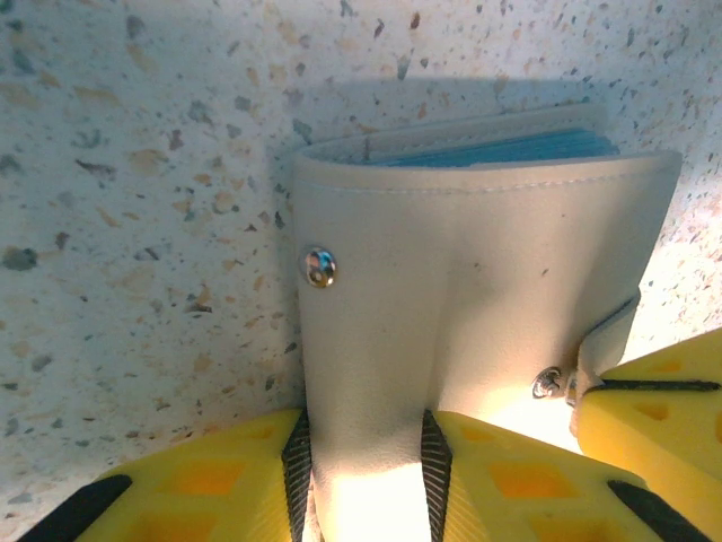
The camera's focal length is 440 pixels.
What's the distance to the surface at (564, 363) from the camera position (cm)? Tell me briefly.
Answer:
Maybe 9.8 cm.
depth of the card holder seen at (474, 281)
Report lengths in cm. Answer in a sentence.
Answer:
That's 7.4 cm.
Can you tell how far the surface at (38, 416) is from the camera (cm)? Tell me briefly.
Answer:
Estimated at 6.6 cm.
